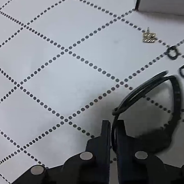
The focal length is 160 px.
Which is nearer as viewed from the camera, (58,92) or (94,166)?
(94,166)

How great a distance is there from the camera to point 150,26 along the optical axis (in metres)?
0.145

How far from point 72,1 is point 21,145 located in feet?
0.551

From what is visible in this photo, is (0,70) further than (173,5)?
Yes

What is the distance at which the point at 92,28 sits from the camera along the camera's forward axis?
0.498 feet

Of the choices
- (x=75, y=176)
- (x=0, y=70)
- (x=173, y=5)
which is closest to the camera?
(x=75, y=176)

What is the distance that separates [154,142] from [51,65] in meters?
0.125

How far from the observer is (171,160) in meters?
0.135

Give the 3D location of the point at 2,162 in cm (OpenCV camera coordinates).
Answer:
(-10.9, 8.4, 15.4)

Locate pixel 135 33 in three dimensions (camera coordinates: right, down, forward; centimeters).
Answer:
(4.3, -5.8, 14.7)

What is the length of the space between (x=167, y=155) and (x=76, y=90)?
4.35 inches

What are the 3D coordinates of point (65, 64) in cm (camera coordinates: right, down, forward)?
(-2.6, -2.6, 15.2)

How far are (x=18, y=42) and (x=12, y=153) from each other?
124 mm

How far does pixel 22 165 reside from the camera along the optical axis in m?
0.151

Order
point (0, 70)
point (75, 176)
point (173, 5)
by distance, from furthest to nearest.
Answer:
point (0, 70)
point (173, 5)
point (75, 176)

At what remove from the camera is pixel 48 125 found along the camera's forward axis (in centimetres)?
15.0

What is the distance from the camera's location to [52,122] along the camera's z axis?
15.0 centimetres

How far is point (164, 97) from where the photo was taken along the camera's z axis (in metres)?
0.140

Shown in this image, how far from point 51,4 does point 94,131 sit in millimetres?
146

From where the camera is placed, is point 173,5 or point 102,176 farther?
point 173,5

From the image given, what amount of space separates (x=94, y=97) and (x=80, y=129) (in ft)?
0.106

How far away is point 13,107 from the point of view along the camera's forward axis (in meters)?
0.156

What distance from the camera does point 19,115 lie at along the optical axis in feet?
0.506
